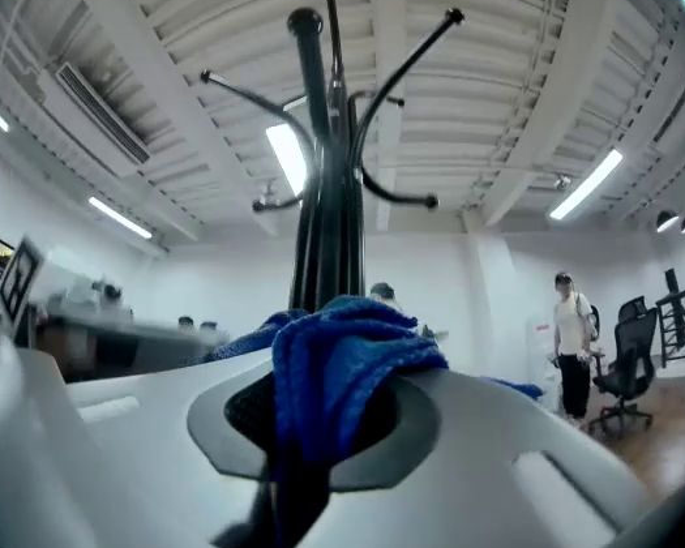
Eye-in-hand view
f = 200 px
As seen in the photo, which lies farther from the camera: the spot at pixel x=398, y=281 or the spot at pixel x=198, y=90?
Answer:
spot at pixel x=398, y=281
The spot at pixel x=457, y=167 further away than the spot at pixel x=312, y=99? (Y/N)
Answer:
Y
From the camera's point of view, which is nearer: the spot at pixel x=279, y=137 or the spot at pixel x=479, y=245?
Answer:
spot at pixel x=279, y=137
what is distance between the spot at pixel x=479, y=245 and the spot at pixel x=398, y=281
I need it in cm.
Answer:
127.0
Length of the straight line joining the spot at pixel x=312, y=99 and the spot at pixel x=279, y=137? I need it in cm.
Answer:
131.8
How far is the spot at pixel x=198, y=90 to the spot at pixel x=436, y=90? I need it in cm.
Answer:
206.2
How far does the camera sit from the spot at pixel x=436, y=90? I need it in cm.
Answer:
115.4
